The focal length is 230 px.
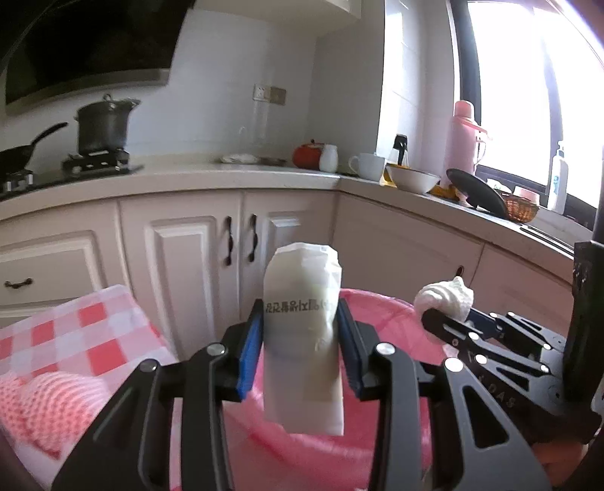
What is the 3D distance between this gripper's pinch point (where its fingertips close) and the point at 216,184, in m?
0.422

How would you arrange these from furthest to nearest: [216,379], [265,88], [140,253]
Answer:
1. [265,88]
2. [140,253]
3. [216,379]

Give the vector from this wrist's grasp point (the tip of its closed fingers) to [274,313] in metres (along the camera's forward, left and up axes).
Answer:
(-0.025, 0.012, 0.005)

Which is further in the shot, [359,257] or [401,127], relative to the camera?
[401,127]

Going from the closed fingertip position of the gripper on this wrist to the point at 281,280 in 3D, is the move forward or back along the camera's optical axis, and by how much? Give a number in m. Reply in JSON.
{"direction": "back", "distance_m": 0.020}

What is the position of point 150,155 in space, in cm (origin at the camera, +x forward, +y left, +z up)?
(79.1, 65.1, 40.2)

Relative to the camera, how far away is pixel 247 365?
7.6 cm

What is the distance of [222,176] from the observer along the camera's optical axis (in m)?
0.470

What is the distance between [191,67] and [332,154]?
770 millimetres

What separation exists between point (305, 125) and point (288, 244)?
822mm

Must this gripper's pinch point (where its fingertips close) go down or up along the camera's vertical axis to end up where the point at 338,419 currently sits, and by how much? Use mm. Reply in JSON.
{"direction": "down", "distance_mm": 47}

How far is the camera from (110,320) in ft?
0.863

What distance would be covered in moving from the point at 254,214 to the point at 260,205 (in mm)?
27

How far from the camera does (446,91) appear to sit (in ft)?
2.476

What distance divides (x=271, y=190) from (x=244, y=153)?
59.9 cm

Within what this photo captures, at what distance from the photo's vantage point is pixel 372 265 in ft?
2.015

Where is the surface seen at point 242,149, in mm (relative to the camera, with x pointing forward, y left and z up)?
(1023, 285, 477)

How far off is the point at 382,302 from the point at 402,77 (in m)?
0.984

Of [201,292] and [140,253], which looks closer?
[140,253]

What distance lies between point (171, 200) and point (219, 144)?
64.2cm

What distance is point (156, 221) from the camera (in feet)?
1.442

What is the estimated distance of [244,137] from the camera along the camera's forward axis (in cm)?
100.7

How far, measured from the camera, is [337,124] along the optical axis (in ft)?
3.091

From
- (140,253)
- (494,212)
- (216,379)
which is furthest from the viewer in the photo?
(494,212)

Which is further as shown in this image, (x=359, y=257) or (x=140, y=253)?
(x=359, y=257)

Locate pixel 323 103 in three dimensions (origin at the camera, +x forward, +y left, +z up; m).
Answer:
(1.003, -0.110, 0.726)

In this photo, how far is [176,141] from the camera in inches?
32.86
